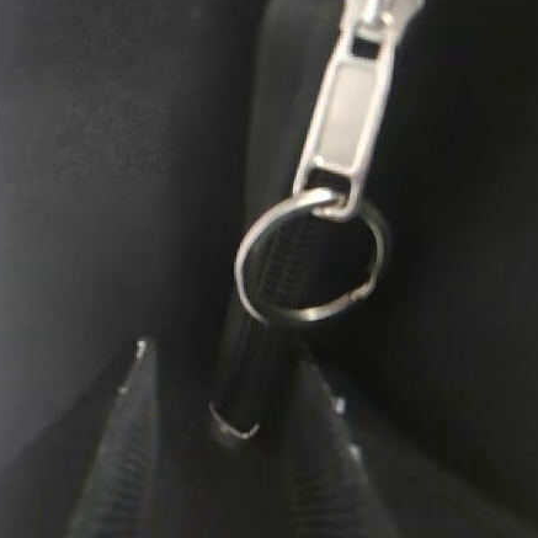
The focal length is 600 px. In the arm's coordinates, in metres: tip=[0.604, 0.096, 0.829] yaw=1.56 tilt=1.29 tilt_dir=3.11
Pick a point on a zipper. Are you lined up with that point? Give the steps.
Zipper: at (358, 108)
Going straight down, the gripper lands at: (221, 381)
Offset right in the picture ≈ 0.013 m
Offset up in the picture ≈ 0.000 m
Picture right, in the arm's axes = (cos(yaw), sin(yaw)) = (cos(1.56), sin(1.56)) = (0.011, 1.000)
Picture up, in the arm's axes = (-sin(yaw), cos(yaw)) = (-1.000, 0.011)
Move = offset right × picture right + offset up × picture up = 0.013 × (0.011, 1.000) + 0.000 × (-1.000, 0.011) = (0.000, 0.013) m
New position = tip + move = (0.604, 0.096) + (0.000, 0.013) = (0.604, 0.109) m
Distance to move = √(0.000² + 0.013²) = 0.013 m
Lined up (within 0.02 m)? 0.013 < 0.02, so yes
